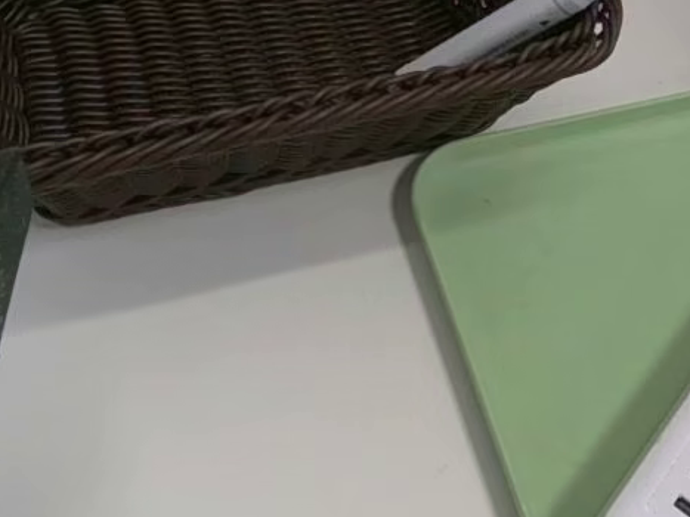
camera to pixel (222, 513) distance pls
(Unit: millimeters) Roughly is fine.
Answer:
about 389 mm
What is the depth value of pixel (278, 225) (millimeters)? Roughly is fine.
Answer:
about 456 mm
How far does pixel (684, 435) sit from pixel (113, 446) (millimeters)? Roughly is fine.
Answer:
about 231 mm
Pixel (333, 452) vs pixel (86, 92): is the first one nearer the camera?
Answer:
yes
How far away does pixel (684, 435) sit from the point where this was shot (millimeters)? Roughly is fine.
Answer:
about 377 mm
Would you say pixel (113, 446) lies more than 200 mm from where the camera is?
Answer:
yes
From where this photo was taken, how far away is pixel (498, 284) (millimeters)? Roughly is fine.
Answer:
about 441 mm
